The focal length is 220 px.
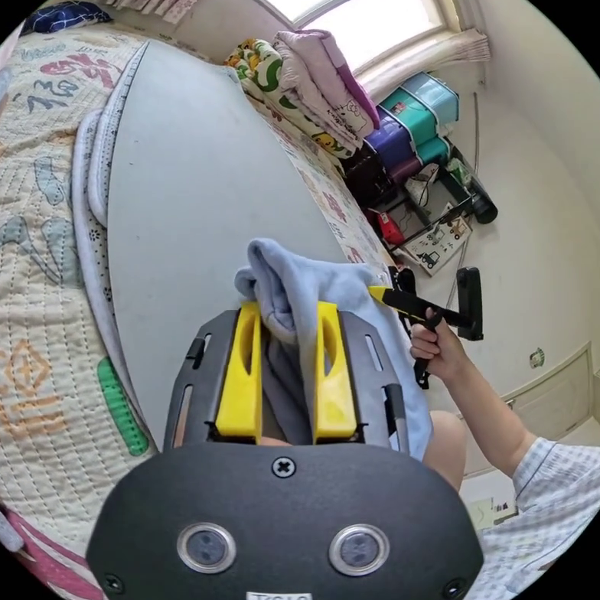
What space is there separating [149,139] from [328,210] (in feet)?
1.940

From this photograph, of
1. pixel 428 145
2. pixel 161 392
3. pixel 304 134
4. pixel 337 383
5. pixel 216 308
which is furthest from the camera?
pixel 428 145

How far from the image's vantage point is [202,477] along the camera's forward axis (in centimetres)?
4.0

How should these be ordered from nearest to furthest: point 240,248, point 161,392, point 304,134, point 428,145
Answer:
point 161,392, point 240,248, point 304,134, point 428,145

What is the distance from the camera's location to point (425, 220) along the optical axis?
1952 mm

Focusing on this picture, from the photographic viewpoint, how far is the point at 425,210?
76.52 inches

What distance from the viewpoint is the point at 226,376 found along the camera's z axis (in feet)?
0.249

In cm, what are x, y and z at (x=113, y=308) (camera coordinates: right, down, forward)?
(-13.3, 0.6, 11.8)

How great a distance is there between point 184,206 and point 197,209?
0.62 inches

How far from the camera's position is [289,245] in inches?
12.14

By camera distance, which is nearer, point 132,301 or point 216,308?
point 132,301

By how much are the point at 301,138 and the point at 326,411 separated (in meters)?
1.419

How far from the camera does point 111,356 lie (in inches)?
4.20

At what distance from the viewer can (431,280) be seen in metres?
2.170

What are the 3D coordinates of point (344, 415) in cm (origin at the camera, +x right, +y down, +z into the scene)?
(1.5, 3.8, 6.6)

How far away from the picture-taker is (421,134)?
4.811 ft

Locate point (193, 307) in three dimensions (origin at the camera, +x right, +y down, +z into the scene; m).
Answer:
(-0.084, 0.006, 0.157)

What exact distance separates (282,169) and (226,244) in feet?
1.217

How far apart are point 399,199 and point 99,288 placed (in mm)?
2756

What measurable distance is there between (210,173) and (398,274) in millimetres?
677

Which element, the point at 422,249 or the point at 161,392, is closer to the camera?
the point at 161,392

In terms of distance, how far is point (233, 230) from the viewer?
23.5 centimetres

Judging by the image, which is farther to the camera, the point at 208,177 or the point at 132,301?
the point at 208,177
